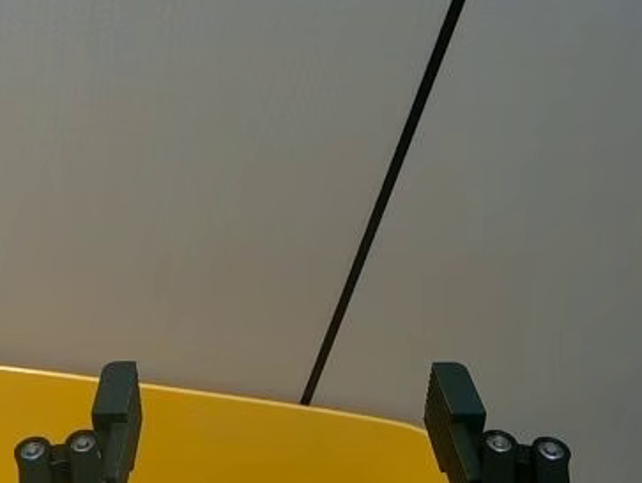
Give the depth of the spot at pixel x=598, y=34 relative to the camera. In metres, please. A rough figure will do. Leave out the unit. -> 0.21
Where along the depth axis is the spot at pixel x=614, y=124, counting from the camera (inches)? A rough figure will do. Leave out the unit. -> 9
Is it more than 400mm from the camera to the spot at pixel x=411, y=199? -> no
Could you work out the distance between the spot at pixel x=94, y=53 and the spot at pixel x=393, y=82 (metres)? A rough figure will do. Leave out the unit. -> 0.09
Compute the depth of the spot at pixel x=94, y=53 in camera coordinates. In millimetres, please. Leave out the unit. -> 200
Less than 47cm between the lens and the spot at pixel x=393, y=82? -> yes
